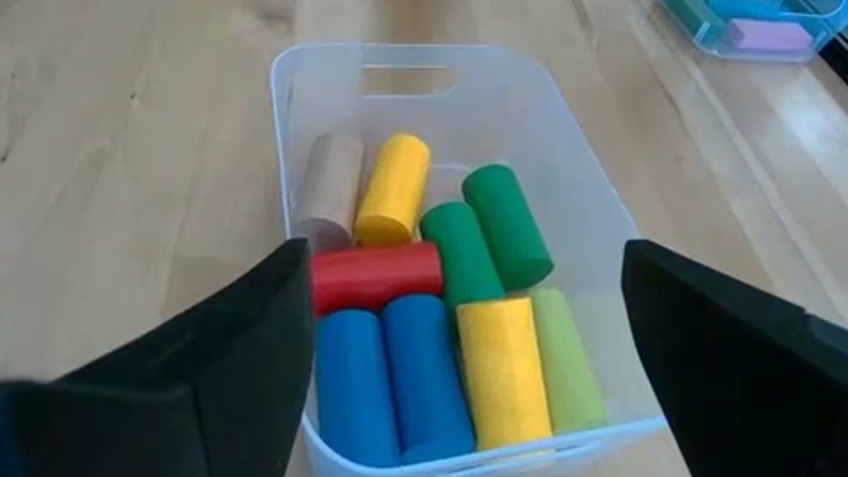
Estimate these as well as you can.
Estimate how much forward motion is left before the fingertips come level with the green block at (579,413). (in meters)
0.086 m
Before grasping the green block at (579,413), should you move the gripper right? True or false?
true
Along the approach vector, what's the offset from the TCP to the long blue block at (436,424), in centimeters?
7.4 cm
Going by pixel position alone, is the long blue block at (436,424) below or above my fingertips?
below
